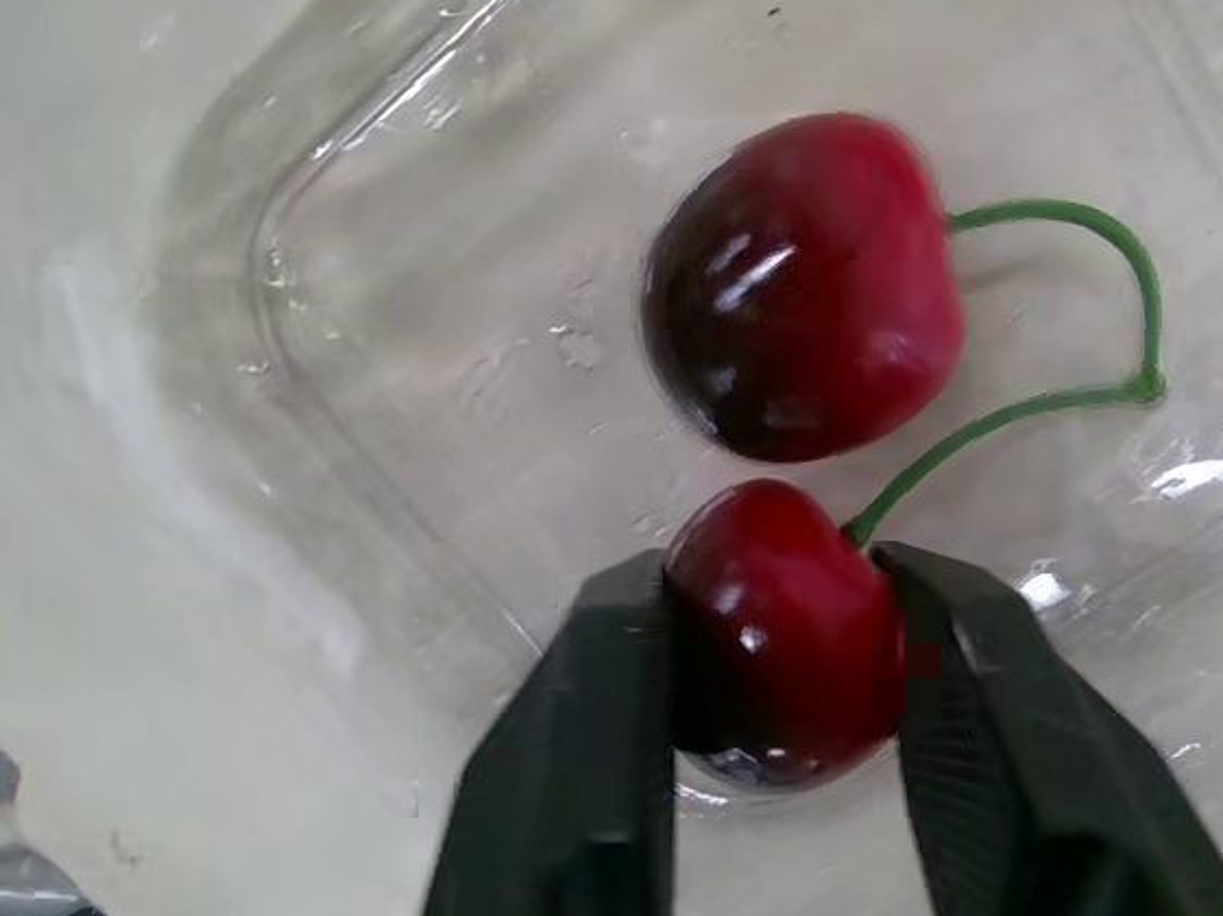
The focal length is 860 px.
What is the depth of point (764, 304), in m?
0.082
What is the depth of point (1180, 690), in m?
0.114
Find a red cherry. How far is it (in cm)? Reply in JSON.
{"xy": [801, 297], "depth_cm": 8.1}
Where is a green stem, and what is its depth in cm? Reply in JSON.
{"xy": [1145, 384], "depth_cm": 10.3}
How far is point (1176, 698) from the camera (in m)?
0.114
